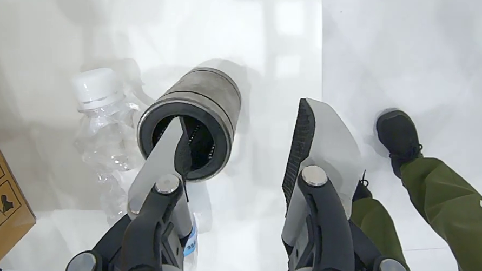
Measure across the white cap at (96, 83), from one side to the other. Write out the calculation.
Physical span ~ 2.5 cm
Edges: (93, 69), (102, 106)
Span in pixels = sqrt((102 - 93)**2 + (106 - 69)**2) = 38 px
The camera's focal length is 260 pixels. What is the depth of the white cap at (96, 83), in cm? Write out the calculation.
Distance = focal length * physical span / span in pixels = 260 * 2.5 / 38 = 17.1 cm
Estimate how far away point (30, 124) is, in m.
0.227
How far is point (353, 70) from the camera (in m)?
0.759
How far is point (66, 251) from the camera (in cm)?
29.5
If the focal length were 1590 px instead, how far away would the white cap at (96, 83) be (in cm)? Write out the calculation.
Distance = focal length * physical span / span in pixels = 1590 * 2.5 / 38 = 104.6 cm
